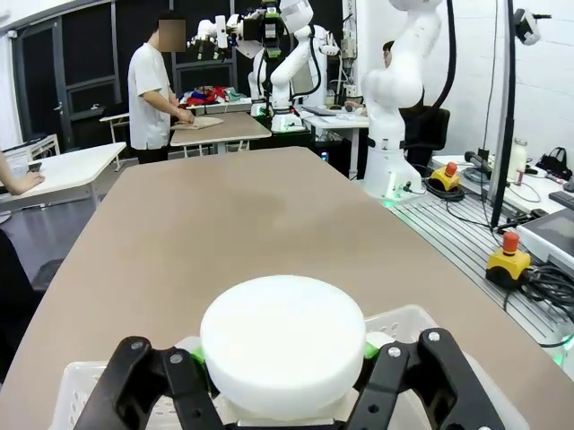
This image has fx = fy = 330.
<question>distance from the surface at x=155, y=296 to the surface at x=464, y=79?</question>
<answer>approx. 323.6 centimetres</answer>
<question>Along the viewing direction, how far away is the surface at x=66, y=232?</question>
<answer>approx. 264.3 centimetres</answer>
<question>How far is the surface at x=111, y=128 from me, looking through this camera?</question>
<answer>approx. 392.5 centimetres</answer>
<question>How far is the surface at x=503, y=407 from the surface at x=87, y=408?</question>
<answer>approx. 22.4 centimetres</answer>
<question>Looking at this photo, is the surface at x=87, y=408 farther from the camera than the surface at x=155, y=296?</question>
<answer>no</answer>
<question>which of the surface at x=269, y=180 and the surface at x=503, y=407 does the camera see from farther away</question>
<answer>the surface at x=269, y=180</answer>
